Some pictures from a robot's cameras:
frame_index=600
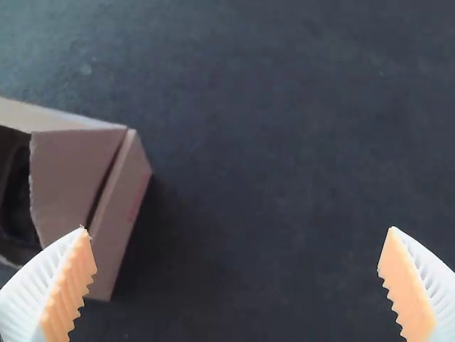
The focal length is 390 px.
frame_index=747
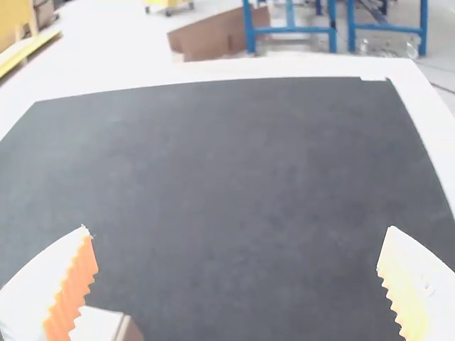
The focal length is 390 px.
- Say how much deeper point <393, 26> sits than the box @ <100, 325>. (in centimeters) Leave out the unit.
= 252.7
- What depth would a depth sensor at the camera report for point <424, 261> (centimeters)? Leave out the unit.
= 11.1
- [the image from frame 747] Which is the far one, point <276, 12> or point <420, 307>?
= point <276, 12>
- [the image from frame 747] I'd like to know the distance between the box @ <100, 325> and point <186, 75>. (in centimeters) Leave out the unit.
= 79.4
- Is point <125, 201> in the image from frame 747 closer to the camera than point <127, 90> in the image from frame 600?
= No.
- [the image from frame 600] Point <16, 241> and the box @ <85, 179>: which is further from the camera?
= point <16, 241>
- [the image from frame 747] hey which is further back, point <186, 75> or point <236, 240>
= point <186, 75>
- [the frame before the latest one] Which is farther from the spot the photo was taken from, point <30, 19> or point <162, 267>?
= point <30, 19>
